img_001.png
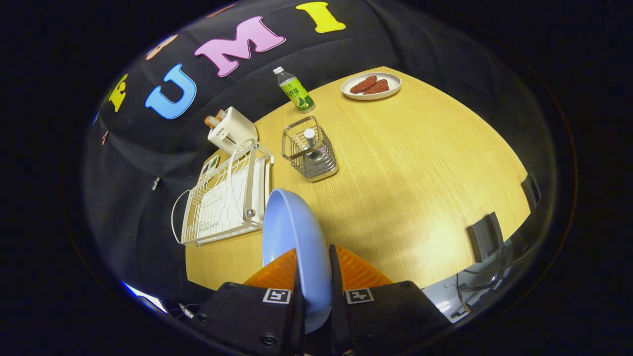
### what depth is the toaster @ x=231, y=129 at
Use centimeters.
43.7 centimeters

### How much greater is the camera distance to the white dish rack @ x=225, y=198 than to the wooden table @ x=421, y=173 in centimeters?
21.0 centimeters

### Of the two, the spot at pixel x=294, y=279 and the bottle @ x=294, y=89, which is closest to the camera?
The spot at pixel x=294, y=279

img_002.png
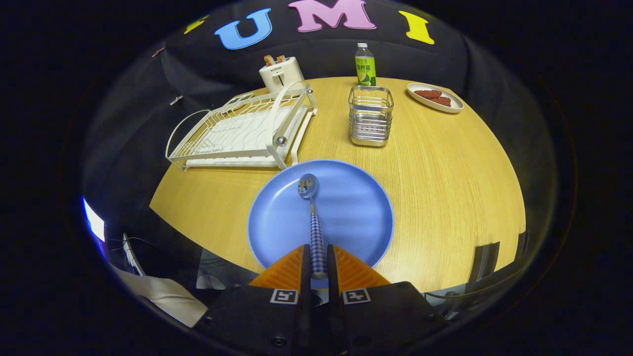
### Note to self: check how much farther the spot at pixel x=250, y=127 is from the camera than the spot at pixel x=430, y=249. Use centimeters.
23.6 centimeters

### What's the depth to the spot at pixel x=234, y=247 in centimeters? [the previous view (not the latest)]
33.7 centimeters

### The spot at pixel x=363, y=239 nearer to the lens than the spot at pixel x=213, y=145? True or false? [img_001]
True

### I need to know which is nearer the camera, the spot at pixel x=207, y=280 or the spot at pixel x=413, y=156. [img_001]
The spot at pixel x=413, y=156

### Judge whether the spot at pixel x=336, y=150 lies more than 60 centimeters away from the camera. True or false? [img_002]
False

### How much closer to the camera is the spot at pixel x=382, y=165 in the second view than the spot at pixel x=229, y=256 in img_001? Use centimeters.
7.4 centimeters

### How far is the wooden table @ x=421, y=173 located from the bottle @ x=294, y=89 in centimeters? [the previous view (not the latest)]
42.7 centimeters

